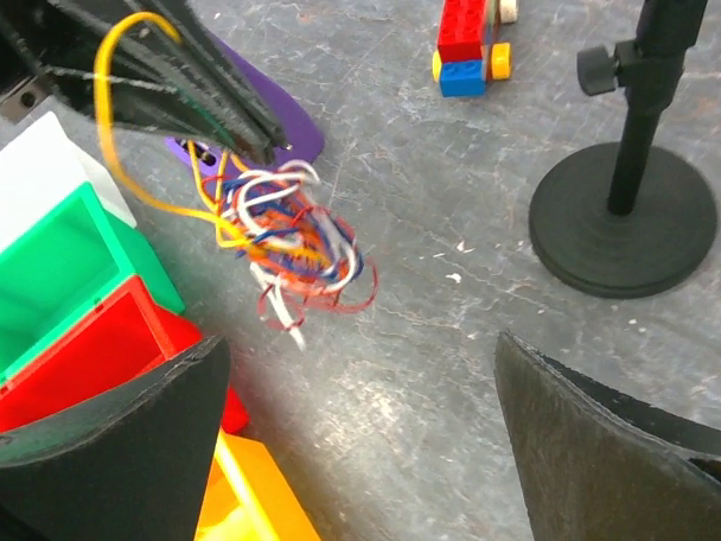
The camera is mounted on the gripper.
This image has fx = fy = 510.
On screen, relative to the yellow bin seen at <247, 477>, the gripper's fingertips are higher.
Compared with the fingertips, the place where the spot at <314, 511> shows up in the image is lower.
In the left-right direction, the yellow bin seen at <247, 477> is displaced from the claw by 6.4 centimeters to the left.
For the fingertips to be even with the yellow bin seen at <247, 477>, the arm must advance 1.6 centimeters.
